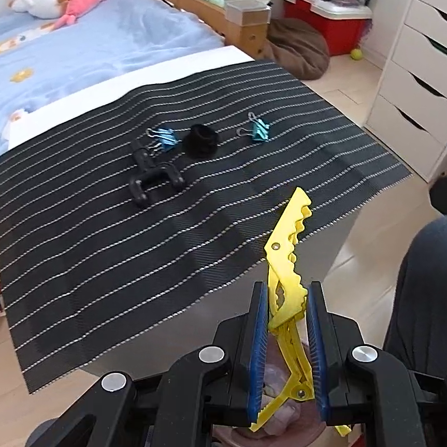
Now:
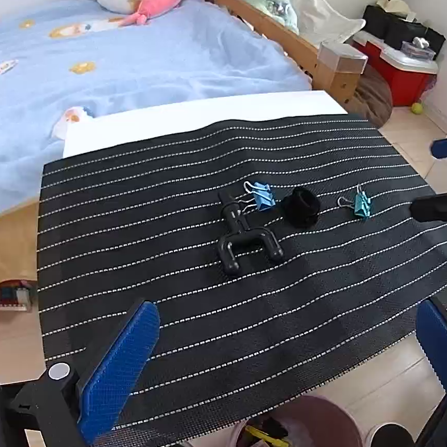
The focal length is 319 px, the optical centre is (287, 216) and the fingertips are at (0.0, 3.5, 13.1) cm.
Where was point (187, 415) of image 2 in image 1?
[111, 327]
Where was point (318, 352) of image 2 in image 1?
[220, 257]
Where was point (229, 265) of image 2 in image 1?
[138, 197]
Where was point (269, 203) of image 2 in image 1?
[172, 143]
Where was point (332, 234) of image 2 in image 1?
[232, 159]
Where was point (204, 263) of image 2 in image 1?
[120, 201]
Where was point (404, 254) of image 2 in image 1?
[305, 167]
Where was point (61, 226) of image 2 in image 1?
[10, 202]
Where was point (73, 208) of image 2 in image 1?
[18, 186]
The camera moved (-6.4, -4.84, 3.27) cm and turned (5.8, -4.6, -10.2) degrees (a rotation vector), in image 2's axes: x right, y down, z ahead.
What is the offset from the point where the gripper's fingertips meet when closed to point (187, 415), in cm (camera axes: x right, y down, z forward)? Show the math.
Same point in image 1: (111, 327)
Lens distortion: too large to triangulate
Estimated depth ~ 16.8 cm
Right of the camera ~ -6.4 cm
Down from the camera ~ 12.7 cm
From the fingertips = (right, down, depth) - fingertips = (-6.4, 12.7, 16.8) - (0.0, 3.5, 13.1) = (-6.4, 9.2, 3.7) cm
Between the fingers? no
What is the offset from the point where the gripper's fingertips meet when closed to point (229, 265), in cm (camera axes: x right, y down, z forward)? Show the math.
Same point in image 1: (138, 197)
Lens distortion: too large to triangulate
Estimated depth ~ 24.0 cm
Right of the camera = (x - centre x) * depth / focal length = (229 - 287) * 24.0 / 319 = -4.4 cm
Down from the camera = (y - centre y) * depth / focal length = (265 - 216) * 24.0 / 319 = 3.7 cm
From the fingertips = (right, down, depth) - fingertips = (-4.4, 3.7, 24.0) - (0.0, 3.5, 13.1) = (-4.4, 0.2, 10.9) cm
Between the fingers? no
